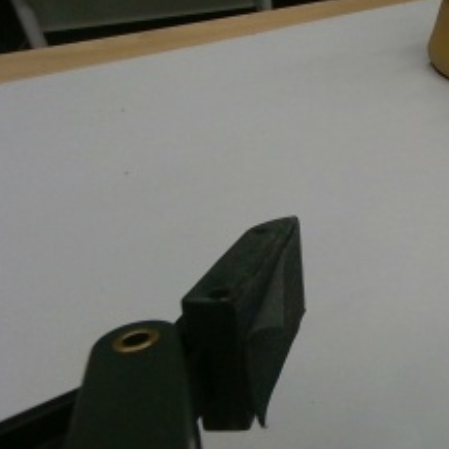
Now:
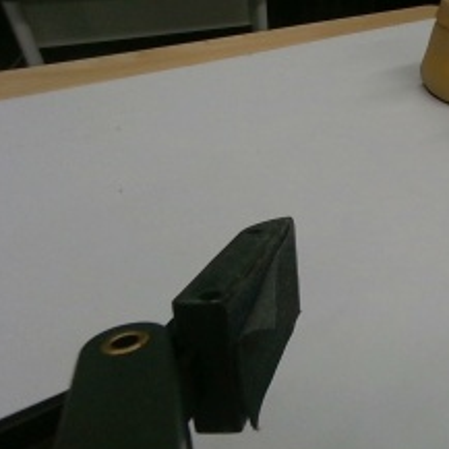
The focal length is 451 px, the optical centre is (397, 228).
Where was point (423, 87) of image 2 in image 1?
[431, 67]
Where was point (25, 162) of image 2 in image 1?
[31, 144]
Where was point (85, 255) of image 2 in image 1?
[93, 237]
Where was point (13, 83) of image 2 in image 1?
[17, 66]
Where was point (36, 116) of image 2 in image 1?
[40, 99]
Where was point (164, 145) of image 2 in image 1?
[169, 127]
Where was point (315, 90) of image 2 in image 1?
[321, 69]
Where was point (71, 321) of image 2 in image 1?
[80, 303]
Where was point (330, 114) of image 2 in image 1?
[336, 94]
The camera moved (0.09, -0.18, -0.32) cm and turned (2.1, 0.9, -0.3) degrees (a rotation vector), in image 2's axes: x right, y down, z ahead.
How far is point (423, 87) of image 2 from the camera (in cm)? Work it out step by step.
In image 1: (431, 67)
Lens distortion: small
Without the rotation = (431, 67) rotated by (-2.1, -0.9, 0.3) degrees = (424, 86)
Shift in x = 424 - 423 = 1 px, too small to triangulate
Depth by eye ~ 42.5 cm
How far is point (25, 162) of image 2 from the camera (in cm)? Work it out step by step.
In image 1: (31, 144)
Lens distortion: too large to triangulate
Depth by eye ~ 26.9 cm
